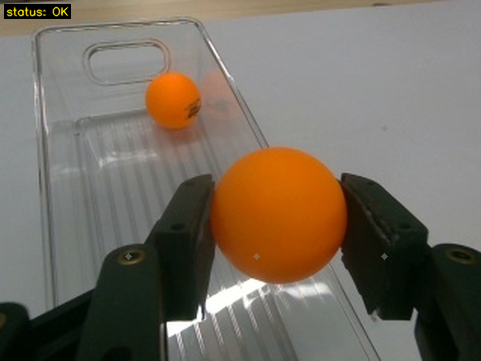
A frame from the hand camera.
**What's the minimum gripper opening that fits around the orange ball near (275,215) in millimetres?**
To fit around the orange ball near (275,215), the fingers should spread 34 millimetres.

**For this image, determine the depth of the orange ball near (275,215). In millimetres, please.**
The camera sees the orange ball near (275,215) at a depth of 71 millimetres.

